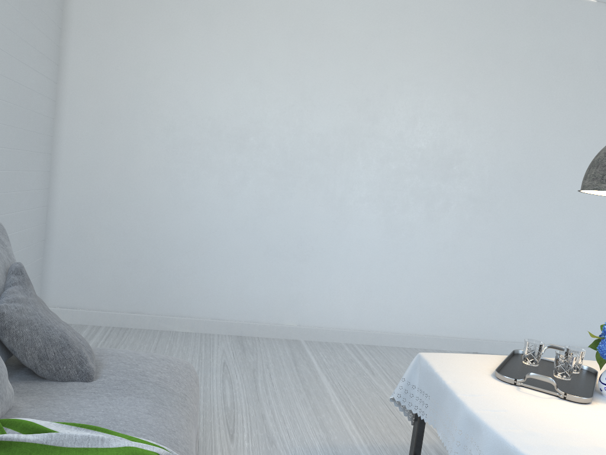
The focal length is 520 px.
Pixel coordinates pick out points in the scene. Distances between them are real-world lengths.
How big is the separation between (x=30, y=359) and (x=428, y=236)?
3.88 m

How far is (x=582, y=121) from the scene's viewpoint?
532 cm

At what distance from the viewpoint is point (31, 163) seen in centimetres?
399

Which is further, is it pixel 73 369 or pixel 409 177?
pixel 409 177

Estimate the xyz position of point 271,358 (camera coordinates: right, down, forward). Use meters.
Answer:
(-0.26, 1.02, 4.39)

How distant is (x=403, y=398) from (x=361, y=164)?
285 cm

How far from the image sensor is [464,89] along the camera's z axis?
16.6 feet

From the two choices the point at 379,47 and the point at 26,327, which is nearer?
the point at 26,327

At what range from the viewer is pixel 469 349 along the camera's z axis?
5359mm

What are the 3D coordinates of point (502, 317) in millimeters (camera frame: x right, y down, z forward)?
(2054, 827, 5413)

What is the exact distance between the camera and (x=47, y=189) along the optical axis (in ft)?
14.7

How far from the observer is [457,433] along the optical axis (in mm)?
2005

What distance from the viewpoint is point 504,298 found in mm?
5391

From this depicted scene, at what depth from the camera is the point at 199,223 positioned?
476 centimetres

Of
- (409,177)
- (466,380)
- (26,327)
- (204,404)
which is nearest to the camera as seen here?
(26,327)

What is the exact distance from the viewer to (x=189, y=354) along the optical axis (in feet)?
13.9

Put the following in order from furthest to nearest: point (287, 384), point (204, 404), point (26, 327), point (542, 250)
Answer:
point (542, 250) → point (287, 384) → point (204, 404) → point (26, 327)

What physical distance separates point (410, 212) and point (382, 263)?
563 millimetres

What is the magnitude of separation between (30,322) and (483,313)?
14.4ft

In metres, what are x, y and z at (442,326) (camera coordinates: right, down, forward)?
(1.41, 0.90, 5.30)

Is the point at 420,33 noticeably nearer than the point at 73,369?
No

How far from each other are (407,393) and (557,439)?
0.82 m

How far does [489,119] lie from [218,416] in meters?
3.76
